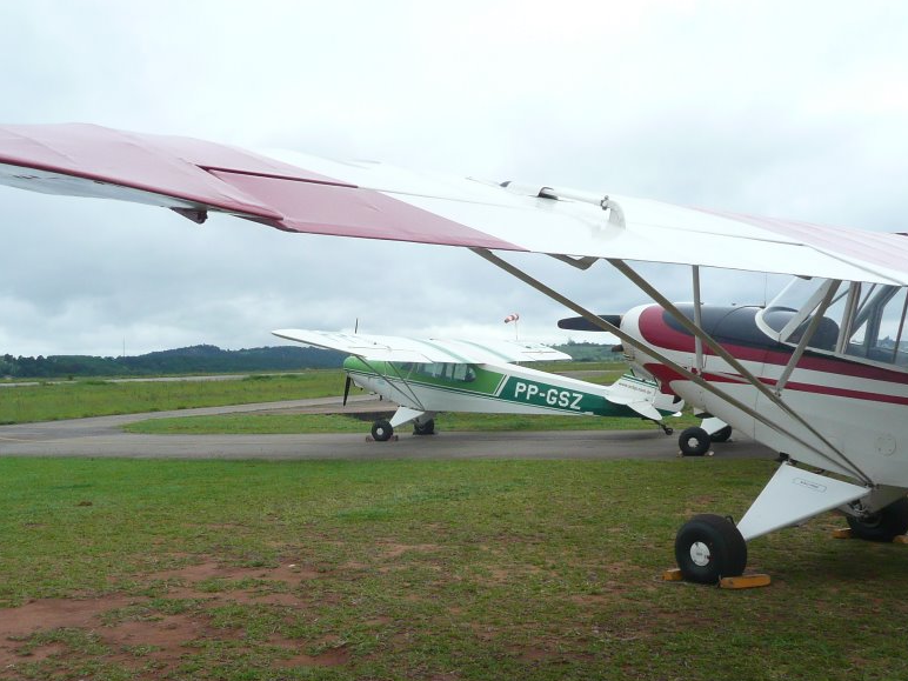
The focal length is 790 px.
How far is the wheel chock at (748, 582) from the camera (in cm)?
609.0
